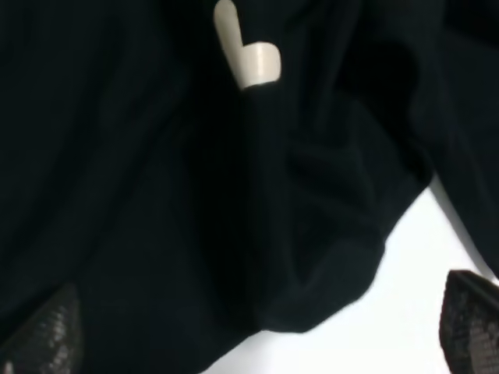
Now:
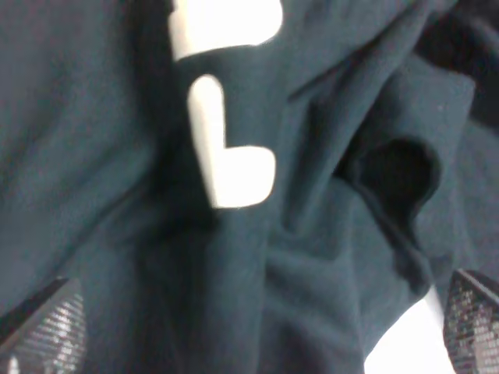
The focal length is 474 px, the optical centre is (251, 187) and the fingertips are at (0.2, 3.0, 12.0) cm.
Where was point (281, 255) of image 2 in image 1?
[300, 146]
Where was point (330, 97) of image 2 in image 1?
[324, 21]
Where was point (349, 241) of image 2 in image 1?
[356, 135]
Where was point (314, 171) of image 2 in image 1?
[320, 81]
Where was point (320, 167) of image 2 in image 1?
[324, 78]
